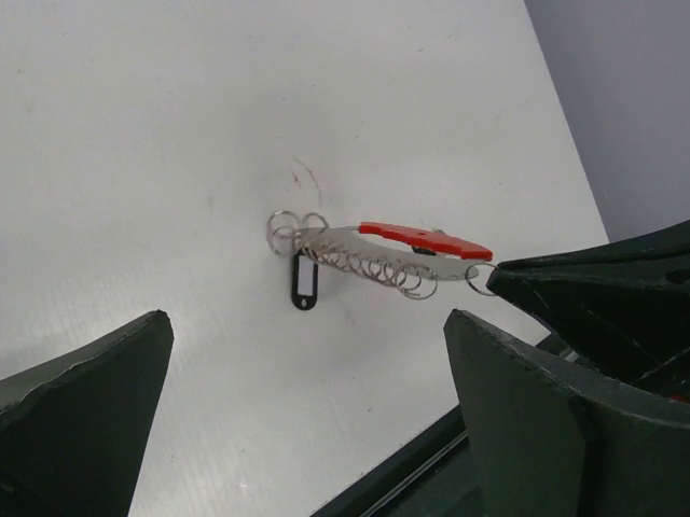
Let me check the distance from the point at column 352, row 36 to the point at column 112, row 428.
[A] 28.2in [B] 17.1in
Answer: B
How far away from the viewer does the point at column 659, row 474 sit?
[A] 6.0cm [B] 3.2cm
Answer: A
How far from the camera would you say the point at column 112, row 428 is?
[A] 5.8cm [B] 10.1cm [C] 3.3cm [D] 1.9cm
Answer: B
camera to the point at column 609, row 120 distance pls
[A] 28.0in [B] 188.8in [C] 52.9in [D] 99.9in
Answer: A
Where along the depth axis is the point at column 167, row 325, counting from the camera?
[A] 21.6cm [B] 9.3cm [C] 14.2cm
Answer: C
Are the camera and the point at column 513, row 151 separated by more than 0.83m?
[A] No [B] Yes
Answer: A
